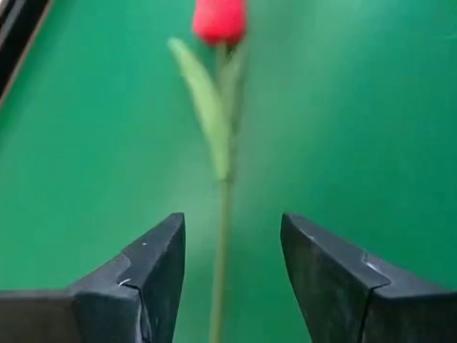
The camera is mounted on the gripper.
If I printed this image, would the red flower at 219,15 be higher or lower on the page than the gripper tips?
Higher

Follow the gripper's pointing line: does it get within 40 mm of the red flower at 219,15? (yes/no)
No

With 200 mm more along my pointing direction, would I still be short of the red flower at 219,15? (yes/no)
No

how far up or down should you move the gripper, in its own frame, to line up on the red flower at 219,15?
89 mm up

